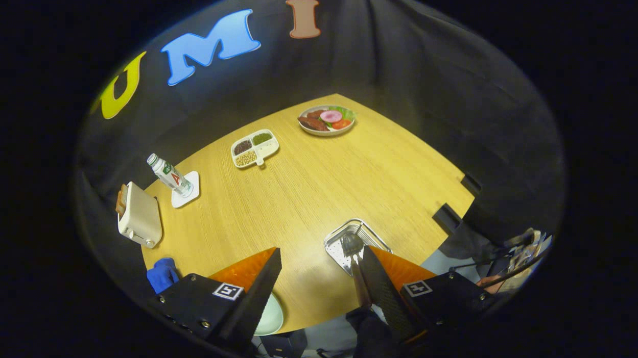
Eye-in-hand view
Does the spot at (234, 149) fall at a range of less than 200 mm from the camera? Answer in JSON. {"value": false}
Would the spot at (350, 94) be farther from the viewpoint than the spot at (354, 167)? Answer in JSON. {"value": true}
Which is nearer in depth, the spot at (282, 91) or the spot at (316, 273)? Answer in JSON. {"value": "spot at (316, 273)"}
